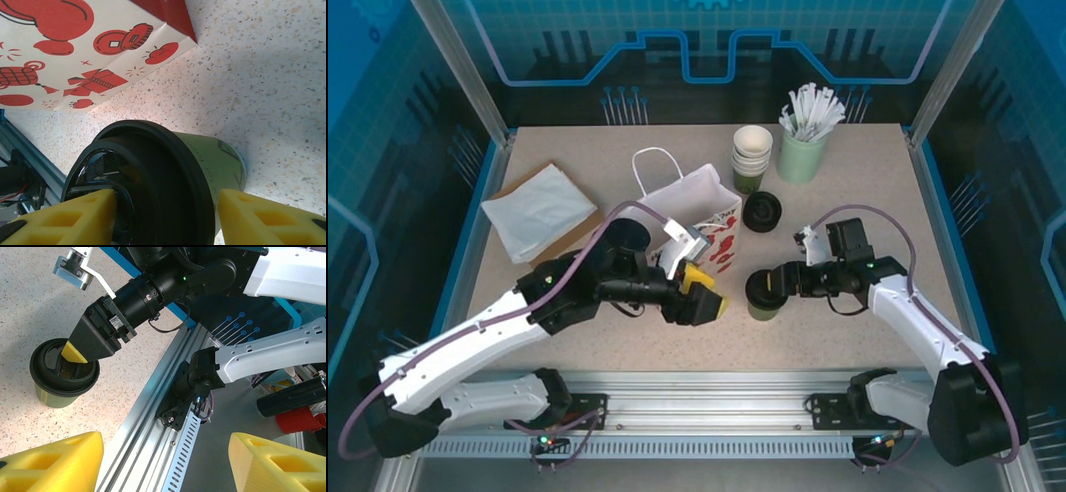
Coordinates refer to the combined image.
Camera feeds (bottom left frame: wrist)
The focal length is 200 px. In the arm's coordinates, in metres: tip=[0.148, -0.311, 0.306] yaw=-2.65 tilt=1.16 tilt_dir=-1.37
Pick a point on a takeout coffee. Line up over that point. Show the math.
Takeout coffee: pixel (53, 392)
Where the gripper would land: (59, 481)
Error right in the picture ~ -0.051 m
Error up in the picture ~ 0.092 m
Picture right, in the arm's axes = (cos(yaw), sin(yaw)) = (cos(-2.65), sin(-2.65)) = (-0.882, -0.472)
Picture up, in the arm's axes = (-sin(yaw), cos(yaw)) = (0.472, -0.882)
Move = error right * picture right + error up * picture up = -0.051 * (-0.882, -0.472) + 0.092 * (0.472, -0.882) = (0.088, -0.057) m
Goal = tip + move = (0.148, -0.311) + (0.088, -0.057) = (0.236, -0.368) m
Length of the move = sqrt(0.088**2 + (-0.057)**2) = 0.105 m
Lined up before moving (within 0.02 m)? 0.105 >= 0.02, so no
